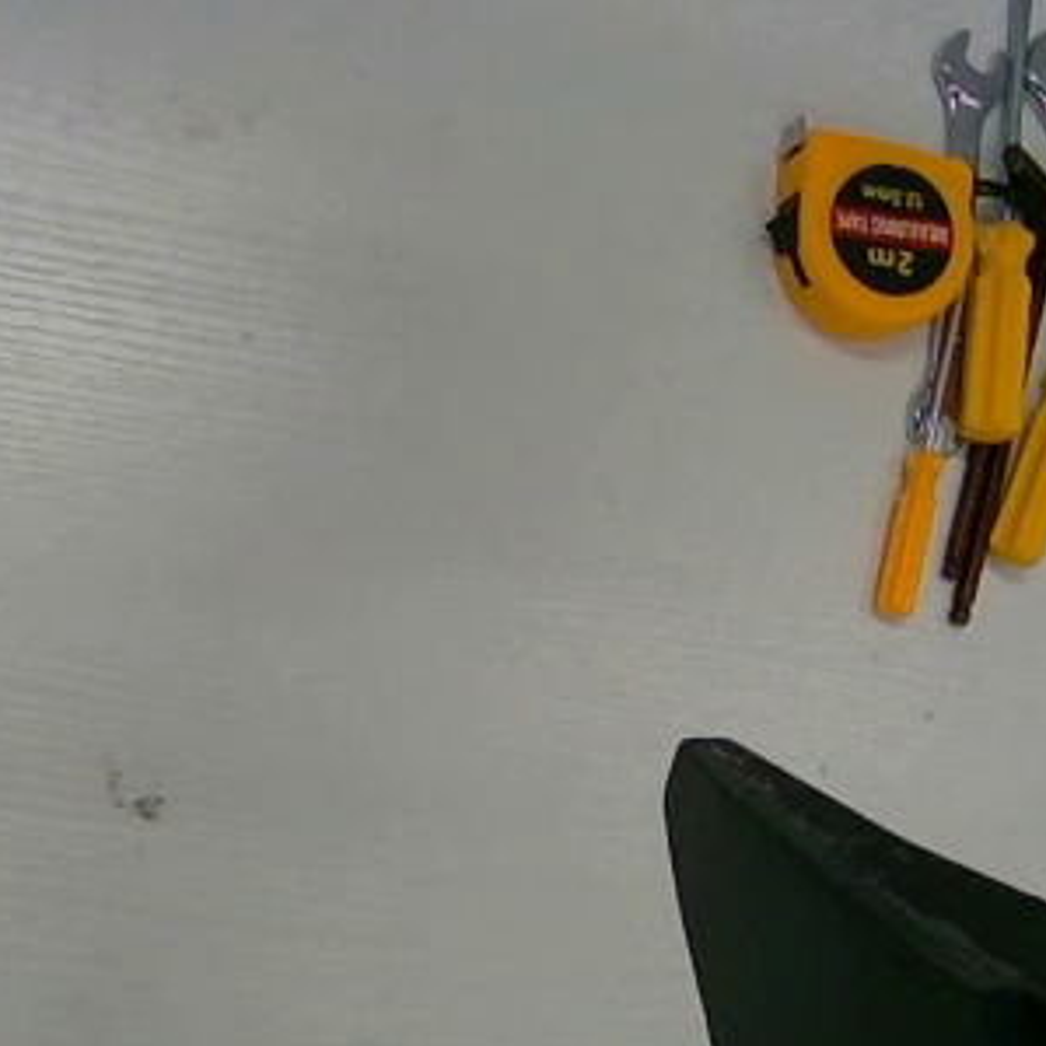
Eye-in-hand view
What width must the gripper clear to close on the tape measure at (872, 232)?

approx. 6 cm

